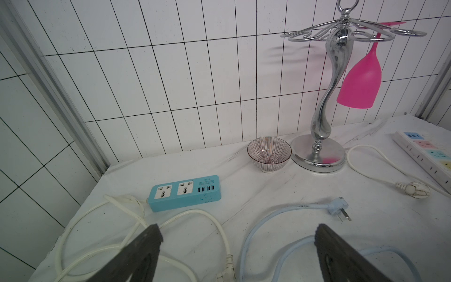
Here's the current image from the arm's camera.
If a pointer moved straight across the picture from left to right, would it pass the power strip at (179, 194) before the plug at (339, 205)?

yes

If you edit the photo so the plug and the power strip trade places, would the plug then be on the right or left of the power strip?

left

